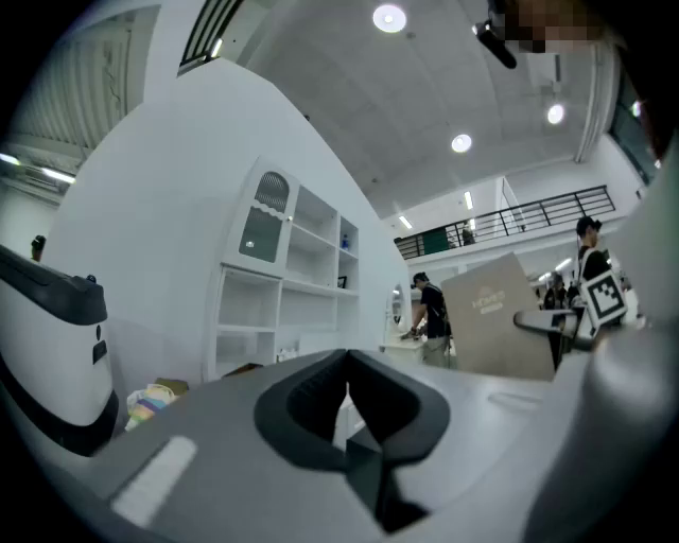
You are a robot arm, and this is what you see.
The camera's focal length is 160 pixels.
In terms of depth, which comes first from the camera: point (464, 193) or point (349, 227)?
The nearer one is point (349, 227).
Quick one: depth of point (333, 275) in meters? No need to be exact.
Close to 1.1 m.
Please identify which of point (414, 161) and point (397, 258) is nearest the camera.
Point (397, 258), it seems.
